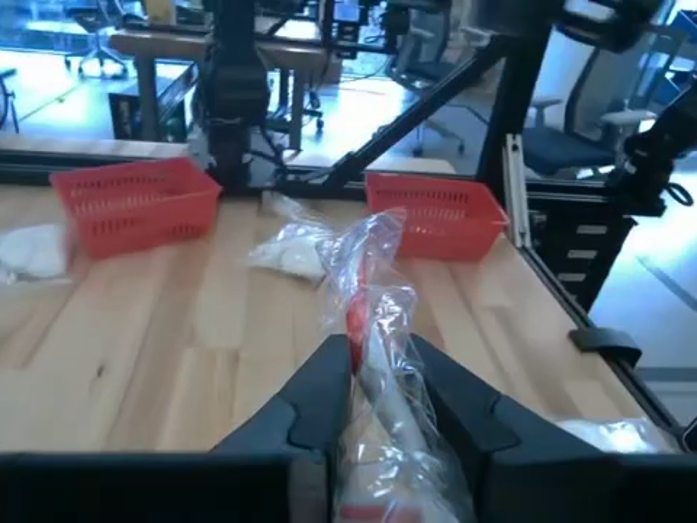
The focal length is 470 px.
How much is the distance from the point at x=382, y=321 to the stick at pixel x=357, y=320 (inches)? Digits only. 0.2
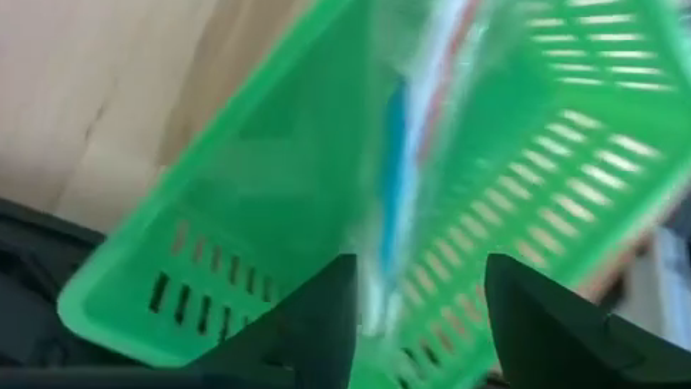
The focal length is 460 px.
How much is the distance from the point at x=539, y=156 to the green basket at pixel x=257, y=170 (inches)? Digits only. 4.0
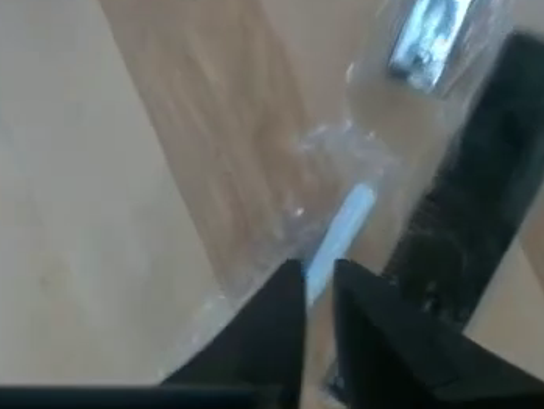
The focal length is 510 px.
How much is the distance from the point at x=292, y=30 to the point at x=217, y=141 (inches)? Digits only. 1.6
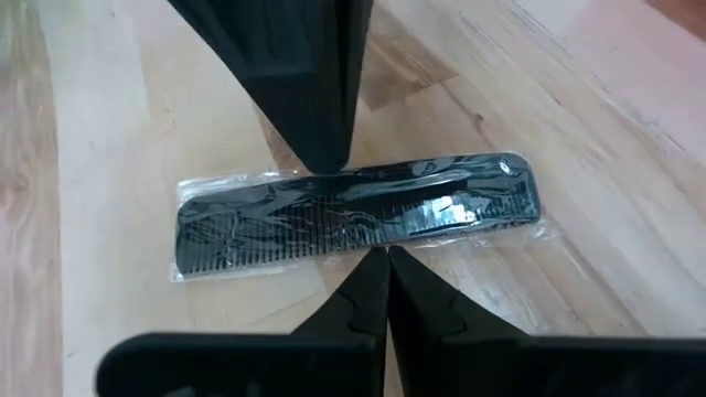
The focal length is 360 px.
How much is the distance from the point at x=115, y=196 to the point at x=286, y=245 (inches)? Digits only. 3.1
